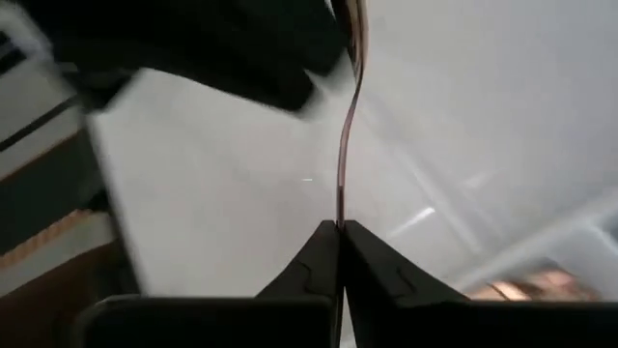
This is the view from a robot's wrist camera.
(1) Give the depth of the point at column 218, row 160 relative to the camera. In meters, please. Number only.
Solution: 0.296
(2) What's the distance to the point at column 268, row 200 from the camera position in meters? Number only.
Solution: 0.271
(3) What is the true 3D distance from the point at column 268, row 200 to the point at column 45, row 236 in meters? Number only.
Solution: 0.244
(4) Which is the more faraway one, the point at column 293, row 275 or the point at column 374, row 92?
Solution: point at column 374, row 92
